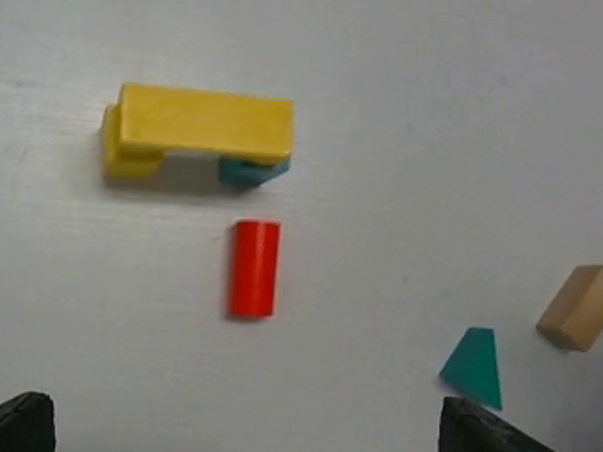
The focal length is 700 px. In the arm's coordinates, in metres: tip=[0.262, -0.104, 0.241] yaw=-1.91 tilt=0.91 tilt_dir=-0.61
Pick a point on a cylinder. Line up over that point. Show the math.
Cylinder: pixel (255, 237)
Spot straight below the gripper: (118, 353)
Error right in the picture ≈ 0.068 m
Error up in the picture ≈ 0.061 m
Picture right, in the arm's axes = (cos(yaw), sin(yaw)) = (cos(-1.91), sin(-1.91)) = (-0.333, -0.943)
Picture up, in the arm's axes = (-sin(yaw), cos(yaw)) = (0.943, -0.333)
Move = error right × picture right + error up × picture up = 0.068 × (-0.333, -0.943) + 0.061 × (0.943, -0.333) = (0.035, -0.084) m
New position = tip + move = (0.262, -0.104) + (0.035, -0.084) = (0.297, -0.188) m
Length of the move = √(0.035² + (-0.084)²) = 0.091 m
Lined up to begin with (within 0.02 m)? 0.091 ≥ 0.02, so no
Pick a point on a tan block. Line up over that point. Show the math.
Tan block: pixel (591, 294)
Spot straight below the gripper: (118, 353)
Error right in the picture ≈ 0.280 m
Error up in the picture ≈ 0.034 m
Picture right, in the arm's axes = (cos(yaw), sin(yaw)) = (cos(-1.91), sin(-1.91)) = (-0.333, -0.943)
Picture up, in the arm's axes = (-sin(yaw), cos(yaw)) = (0.943, -0.333)
Move = error right × picture right + error up × picture up = 0.280 × (-0.333, -0.943) + 0.034 × (0.943, -0.333) = (-0.061, -0.275) m
New position = tip + move = (0.262, -0.104) + (-0.061, -0.275) = (0.201, -0.379) m
Length of the move = √((-0.061)² + (-0.275)²) = 0.282 m
Lined up to begin with (within 0.02 m)? 0.282 ≥ 0.02, so no
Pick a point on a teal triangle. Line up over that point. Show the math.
Teal triangle: pixel (468, 371)
Spot straight below the gripper: (118, 353)
Error right in the picture ≈ 0.196 m
Error up in the picture ≈ -0.011 m
Picture right, in the arm's axes = (cos(yaw), sin(yaw)) = (cos(-1.91), sin(-1.91)) = (-0.333, -0.943)
Picture up, in the arm's axes = (-sin(yaw), cos(yaw)) = (0.943, -0.333)
Move = error right × picture right + error up × picture up = 0.196 × (-0.333, -0.943) + (-0.011) × (0.943, -0.333) = (-0.076, -0.181) m
New position = tip + move = (0.262, -0.104) + (-0.076, -0.181) = (0.186, -0.285) m
Length of the move = √((-0.076)² + (-0.181)²) = 0.196 m
Lined up to begin with (within 0.02 m)? 0.196 ≥ 0.02, so no
